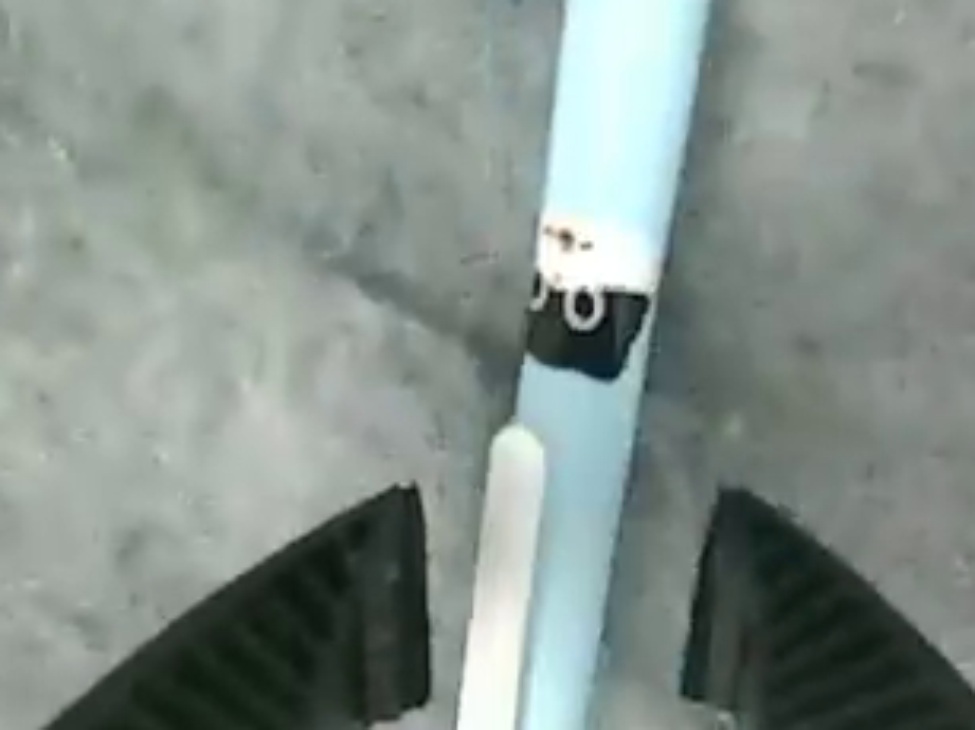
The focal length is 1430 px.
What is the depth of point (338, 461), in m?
0.134
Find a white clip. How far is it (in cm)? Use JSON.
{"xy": [509, 649], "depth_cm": 13.1}
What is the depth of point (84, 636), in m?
0.140
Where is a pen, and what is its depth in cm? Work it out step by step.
Location: (633, 30)
Endpoints: (538, 227), (669, 249)
Span in the image = √((669 - 538)² + (249 - 227)²) = 133 px
Physical span ≈ 1.1 cm
Depth = focal length · physical span / span in the image = 1430 · 1.1 / 133 = 11.8 cm
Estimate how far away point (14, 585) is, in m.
0.138
